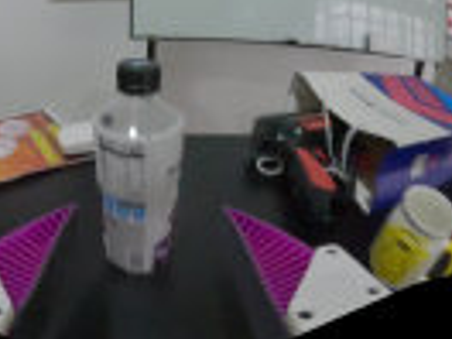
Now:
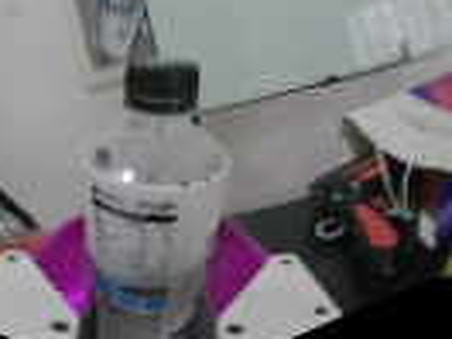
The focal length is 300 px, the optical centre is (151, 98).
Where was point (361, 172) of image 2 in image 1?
[306, 122]
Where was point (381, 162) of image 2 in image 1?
[326, 119]
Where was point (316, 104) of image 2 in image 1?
[268, 66]
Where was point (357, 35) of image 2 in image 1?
[326, 13]
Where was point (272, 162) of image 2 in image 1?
[213, 109]
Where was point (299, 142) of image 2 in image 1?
[243, 96]
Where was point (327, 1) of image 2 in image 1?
out of view
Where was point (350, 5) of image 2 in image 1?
out of view
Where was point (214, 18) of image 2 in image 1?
out of view
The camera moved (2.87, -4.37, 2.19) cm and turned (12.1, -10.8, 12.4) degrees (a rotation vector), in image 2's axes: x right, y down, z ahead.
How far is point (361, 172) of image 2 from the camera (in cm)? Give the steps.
Match in image 1: (306, 122)
Lens distortion: too large to triangulate
Estimated depth ≈ 31.7 cm
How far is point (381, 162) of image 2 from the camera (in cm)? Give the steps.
Match in image 1: (326, 119)
Lens distortion: too large to triangulate
Estimated depth ≈ 31.0 cm
